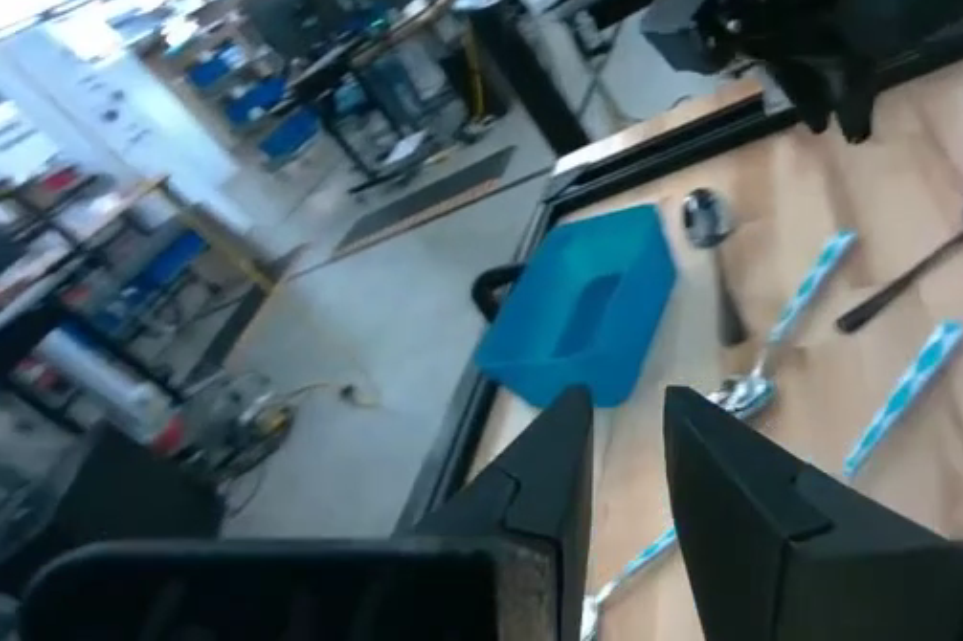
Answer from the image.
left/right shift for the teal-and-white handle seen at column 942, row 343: 20.9 centimeters right
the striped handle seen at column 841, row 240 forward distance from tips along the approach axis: 37.0 centimeters
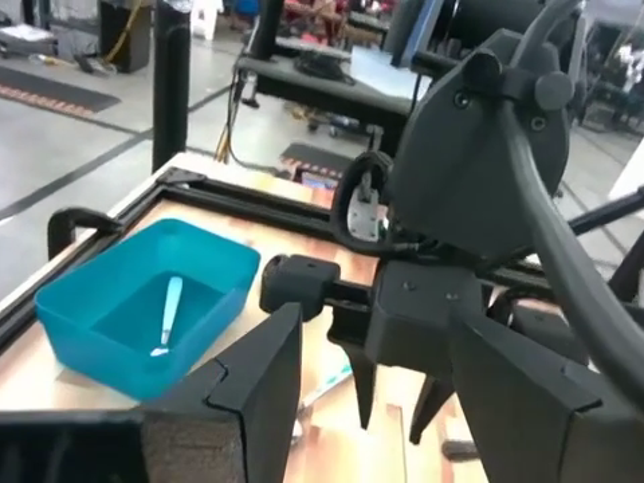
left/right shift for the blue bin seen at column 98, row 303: 26.1 centimeters left
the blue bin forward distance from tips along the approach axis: 30.8 centimeters
